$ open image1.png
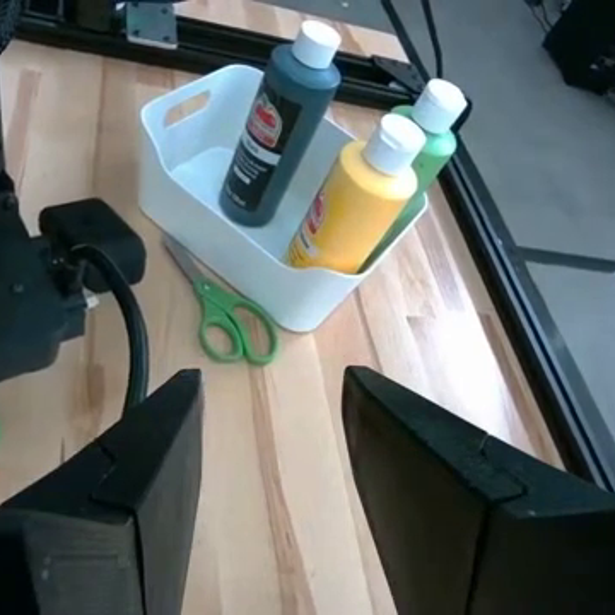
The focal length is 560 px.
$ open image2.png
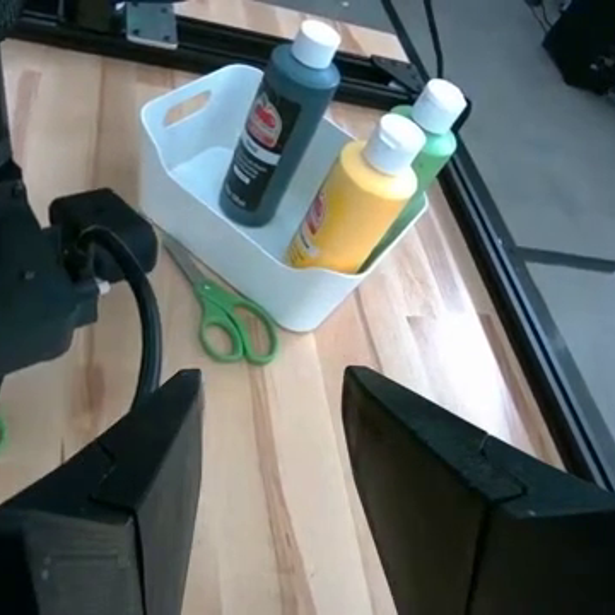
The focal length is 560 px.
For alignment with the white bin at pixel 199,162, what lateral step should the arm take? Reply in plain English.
From here, 3.9cm to the left.

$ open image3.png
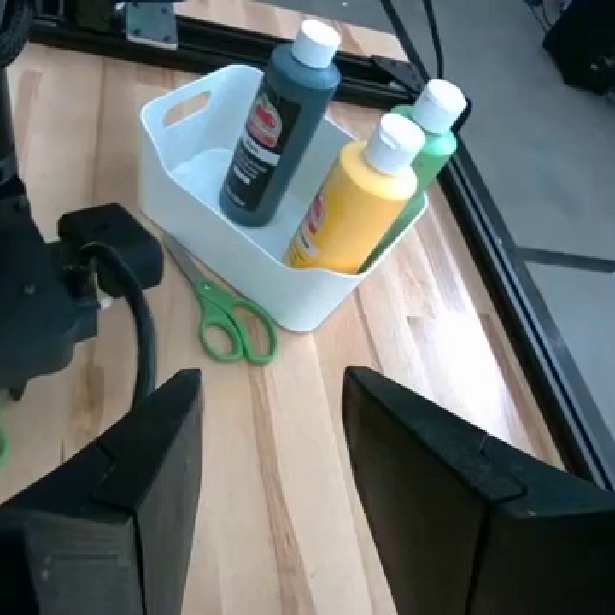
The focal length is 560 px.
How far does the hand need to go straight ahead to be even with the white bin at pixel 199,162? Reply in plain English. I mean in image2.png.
40.2cm in the pointing direction.

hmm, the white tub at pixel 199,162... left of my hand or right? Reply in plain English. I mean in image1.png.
The answer is left.

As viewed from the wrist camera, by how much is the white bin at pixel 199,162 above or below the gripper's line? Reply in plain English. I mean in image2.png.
About 0.2cm up.

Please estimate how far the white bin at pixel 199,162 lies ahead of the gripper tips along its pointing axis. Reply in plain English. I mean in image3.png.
Roughly 40.2cm ahead of the tips.

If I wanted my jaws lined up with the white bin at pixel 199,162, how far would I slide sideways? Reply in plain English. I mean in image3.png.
I'd say 3.9cm to the left.

